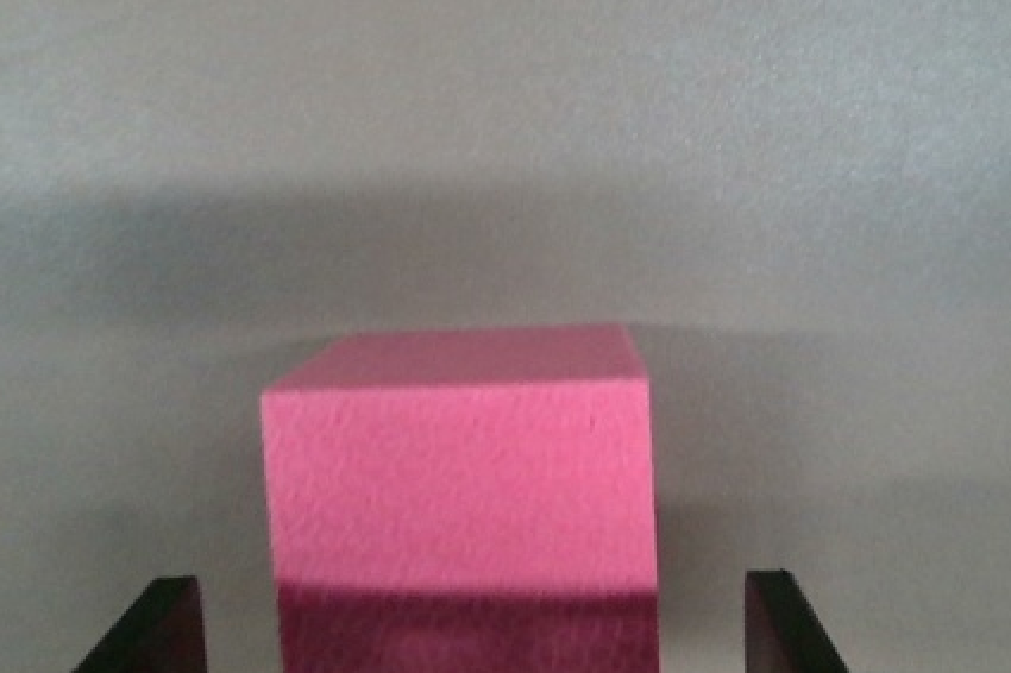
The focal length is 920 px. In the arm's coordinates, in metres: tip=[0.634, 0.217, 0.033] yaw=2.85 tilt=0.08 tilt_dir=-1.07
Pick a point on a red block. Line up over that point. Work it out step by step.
Red block: at (460, 498)
Going straight down, the gripper lands at: (478, 585)
Gap right in the picture ≈ 0.000 m
Gap up in the picture ≈ 0.023 m
Picture right, in the arm's axes = (cos(yaw), sin(yaw)) = (cos(2.85), sin(2.85)) = (-0.958, 0.287)
Picture up, in the arm's axes = (-sin(yaw), cos(yaw)) = (-0.287, -0.958)
Move = gap right · picture right + gap up · picture up = 0.000 · (-0.958, 0.287) + 0.023 · (-0.287, -0.958) = (-0.007, -0.022) m
New position = tip + move = (0.634, 0.217) + (-0.007, -0.022) = (0.627, 0.195) m
Length of the move = √((-0.007)² + (-0.022)²) = 0.023 m
Already lined up (within 0.02 m)? 0.023 ≥ 0.02, so no
